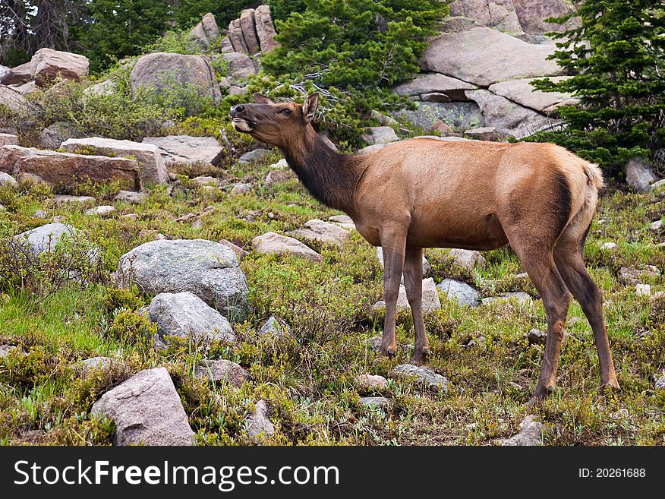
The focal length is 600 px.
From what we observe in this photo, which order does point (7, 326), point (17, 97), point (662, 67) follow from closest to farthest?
point (7, 326) < point (662, 67) < point (17, 97)

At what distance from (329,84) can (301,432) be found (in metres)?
14.8

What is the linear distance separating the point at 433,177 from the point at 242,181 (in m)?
8.43

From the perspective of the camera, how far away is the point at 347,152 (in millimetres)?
15876

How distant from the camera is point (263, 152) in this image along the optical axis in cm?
1633

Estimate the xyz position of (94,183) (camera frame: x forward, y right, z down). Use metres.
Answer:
(11.63, -4.59, -1.27)

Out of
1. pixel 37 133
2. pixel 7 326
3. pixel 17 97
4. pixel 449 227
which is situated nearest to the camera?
pixel 7 326

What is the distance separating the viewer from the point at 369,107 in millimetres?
17298

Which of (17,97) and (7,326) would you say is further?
(17,97)

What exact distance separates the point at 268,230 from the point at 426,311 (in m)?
4.06

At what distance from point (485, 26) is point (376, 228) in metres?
19.8

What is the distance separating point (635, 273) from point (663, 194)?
4.02 m

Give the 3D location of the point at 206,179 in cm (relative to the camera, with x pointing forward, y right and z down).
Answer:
(1379, -289, -160)

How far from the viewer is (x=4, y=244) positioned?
663 centimetres

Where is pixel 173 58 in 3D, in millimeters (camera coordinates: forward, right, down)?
(19197, -5061, -6087)

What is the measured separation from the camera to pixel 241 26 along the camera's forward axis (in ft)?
83.4

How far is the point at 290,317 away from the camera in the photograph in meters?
6.18

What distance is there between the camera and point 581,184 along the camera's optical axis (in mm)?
5624

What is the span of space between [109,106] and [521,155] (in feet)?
43.0

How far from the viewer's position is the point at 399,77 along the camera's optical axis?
19800mm

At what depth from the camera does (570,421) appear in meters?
4.62

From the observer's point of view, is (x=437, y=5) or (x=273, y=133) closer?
(x=273, y=133)

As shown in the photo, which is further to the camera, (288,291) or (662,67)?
(662,67)
